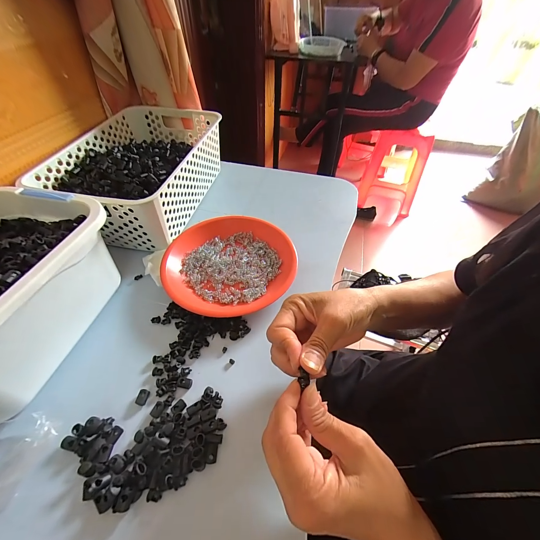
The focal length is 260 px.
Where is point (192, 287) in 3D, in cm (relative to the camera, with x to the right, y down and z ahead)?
(-11.3, 2.6, 37.9)

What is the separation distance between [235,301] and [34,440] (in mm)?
239

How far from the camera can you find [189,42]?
1.061m

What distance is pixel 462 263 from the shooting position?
0.310 meters

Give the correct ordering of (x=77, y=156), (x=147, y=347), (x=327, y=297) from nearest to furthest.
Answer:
(x=327, y=297) < (x=147, y=347) < (x=77, y=156)

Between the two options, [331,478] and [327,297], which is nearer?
[331,478]

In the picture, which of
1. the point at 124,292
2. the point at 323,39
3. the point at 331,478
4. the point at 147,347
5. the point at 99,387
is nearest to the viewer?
the point at 331,478

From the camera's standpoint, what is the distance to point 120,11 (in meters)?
0.430

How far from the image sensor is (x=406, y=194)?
4.684 ft

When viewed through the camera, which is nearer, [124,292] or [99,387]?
[99,387]

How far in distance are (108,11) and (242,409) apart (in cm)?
60.7

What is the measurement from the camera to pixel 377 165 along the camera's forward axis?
4.696ft

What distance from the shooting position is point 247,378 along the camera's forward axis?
0.295m

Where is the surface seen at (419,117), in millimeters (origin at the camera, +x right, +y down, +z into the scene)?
(695, -705, 1199)

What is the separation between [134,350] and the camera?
1.036 ft

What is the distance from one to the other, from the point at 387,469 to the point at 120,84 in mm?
671

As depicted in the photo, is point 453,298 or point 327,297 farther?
point 453,298

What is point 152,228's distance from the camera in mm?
378

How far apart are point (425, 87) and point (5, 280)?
1447 mm

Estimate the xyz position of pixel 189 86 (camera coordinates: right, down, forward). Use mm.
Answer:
(-159, -358, 507)

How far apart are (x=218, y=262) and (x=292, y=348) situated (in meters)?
0.214

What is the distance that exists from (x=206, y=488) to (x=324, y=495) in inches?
4.94

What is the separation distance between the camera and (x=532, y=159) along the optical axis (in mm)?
1285
